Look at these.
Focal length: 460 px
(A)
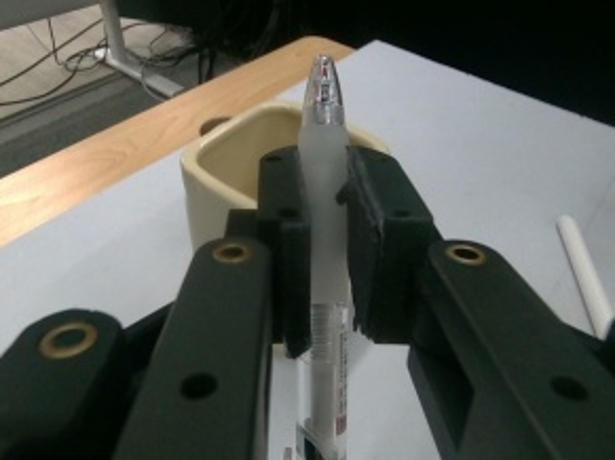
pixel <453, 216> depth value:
35 cm
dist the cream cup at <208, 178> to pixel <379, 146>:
8 cm
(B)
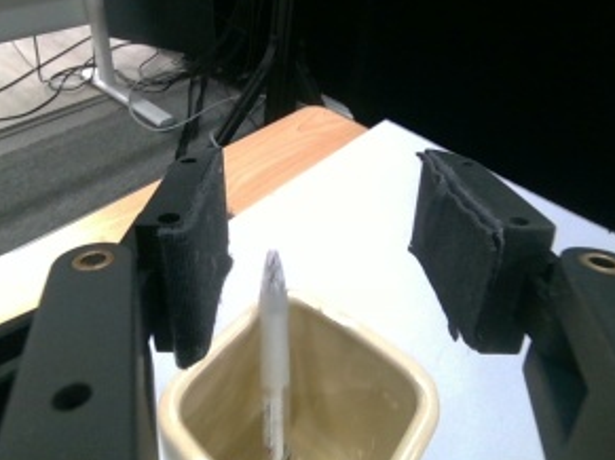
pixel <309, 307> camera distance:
19 cm
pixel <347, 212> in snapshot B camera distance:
40 cm
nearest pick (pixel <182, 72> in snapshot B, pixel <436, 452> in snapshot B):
pixel <436, 452> in snapshot B
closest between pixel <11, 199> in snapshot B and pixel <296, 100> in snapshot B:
pixel <11, 199> in snapshot B
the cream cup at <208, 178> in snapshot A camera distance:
20 cm
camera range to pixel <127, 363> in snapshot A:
7 cm
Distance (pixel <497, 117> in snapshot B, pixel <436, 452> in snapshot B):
101 cm
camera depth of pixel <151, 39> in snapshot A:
201 cm
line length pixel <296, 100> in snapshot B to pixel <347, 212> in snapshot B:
115 cm
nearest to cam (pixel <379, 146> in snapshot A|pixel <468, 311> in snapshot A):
pixel <468, 311> in snapshot A
